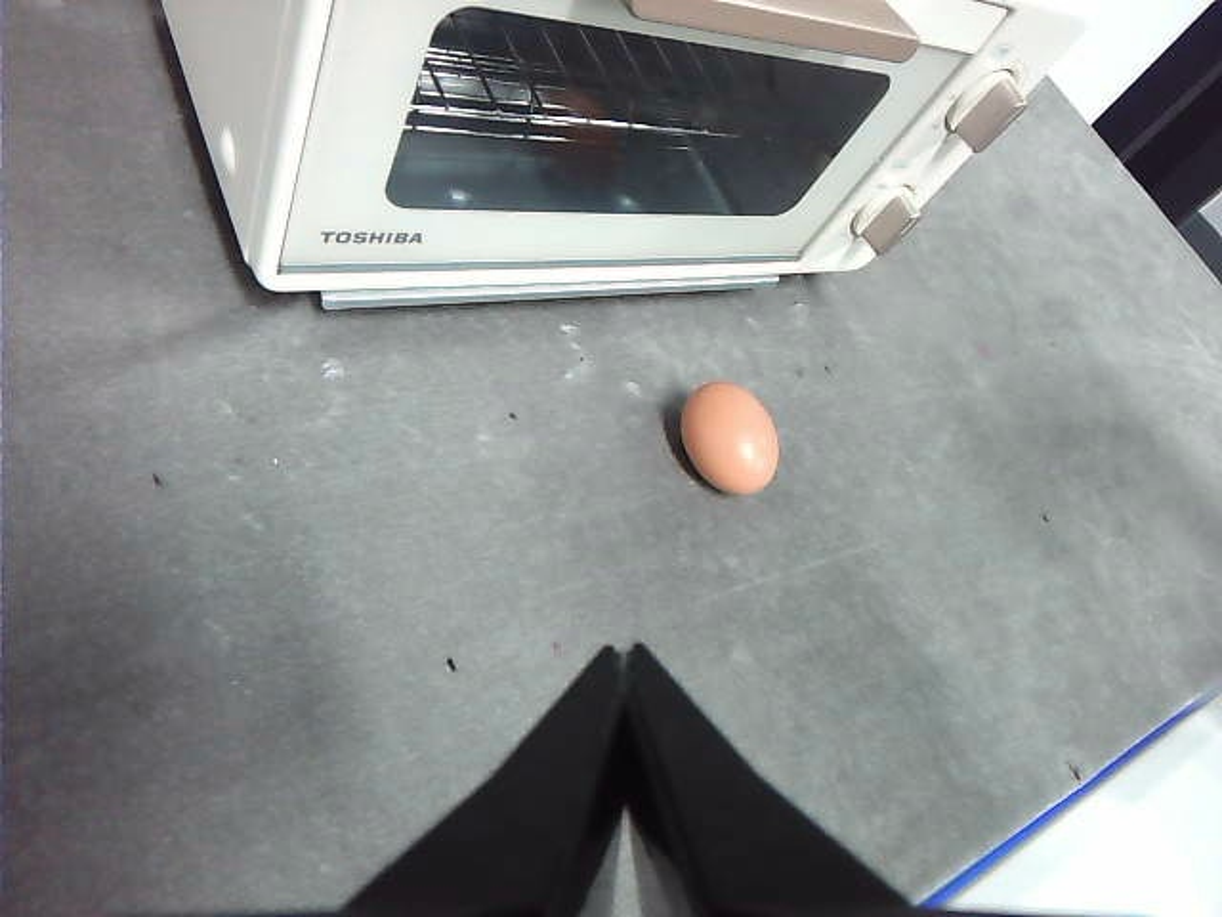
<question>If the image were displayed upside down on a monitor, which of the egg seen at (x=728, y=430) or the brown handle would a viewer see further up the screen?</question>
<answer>The egg.</answer>
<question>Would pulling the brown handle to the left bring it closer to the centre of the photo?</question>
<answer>Yes.</answer>
